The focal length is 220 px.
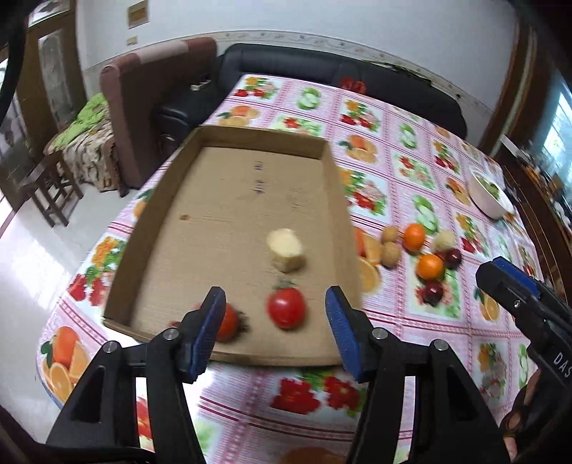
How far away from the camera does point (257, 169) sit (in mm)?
301

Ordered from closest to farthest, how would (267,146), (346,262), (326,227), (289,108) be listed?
1. (346,262)
2. (326,227)
3. (267,146)
4. (289,108)

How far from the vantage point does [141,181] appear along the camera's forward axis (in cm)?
125.0

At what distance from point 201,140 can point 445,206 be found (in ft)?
1.45

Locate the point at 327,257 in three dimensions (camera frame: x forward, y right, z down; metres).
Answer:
(0.227, 0.055, 0.024)

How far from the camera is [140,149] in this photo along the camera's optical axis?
109.5 centimetres

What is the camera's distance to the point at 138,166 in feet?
3.76

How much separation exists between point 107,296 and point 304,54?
5.313 ft

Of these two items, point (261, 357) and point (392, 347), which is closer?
point (392, 347)

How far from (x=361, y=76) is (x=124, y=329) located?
5.148 ft

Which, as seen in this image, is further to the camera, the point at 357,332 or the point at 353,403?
the point at 353,403

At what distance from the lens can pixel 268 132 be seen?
1.039 ft

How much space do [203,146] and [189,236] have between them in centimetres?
18.1

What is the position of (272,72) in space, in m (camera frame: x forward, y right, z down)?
(1.183, -0.019, -1.079)

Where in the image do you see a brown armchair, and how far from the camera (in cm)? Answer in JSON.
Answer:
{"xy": [143, 106], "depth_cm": 93.9}

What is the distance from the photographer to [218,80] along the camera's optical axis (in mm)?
1251

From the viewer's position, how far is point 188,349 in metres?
0.07

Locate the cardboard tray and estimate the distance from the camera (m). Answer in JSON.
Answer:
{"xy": [340, 228], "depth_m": 0.230}

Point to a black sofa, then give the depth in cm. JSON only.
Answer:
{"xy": [321, 67], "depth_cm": 109.9}

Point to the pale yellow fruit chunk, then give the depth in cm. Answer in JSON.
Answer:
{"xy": [286, 248], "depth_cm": 19.6}

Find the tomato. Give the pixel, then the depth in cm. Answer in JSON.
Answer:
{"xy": [286, 309], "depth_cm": 16.2}

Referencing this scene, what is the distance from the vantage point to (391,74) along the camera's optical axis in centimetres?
103.7

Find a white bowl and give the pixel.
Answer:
[487, 198]
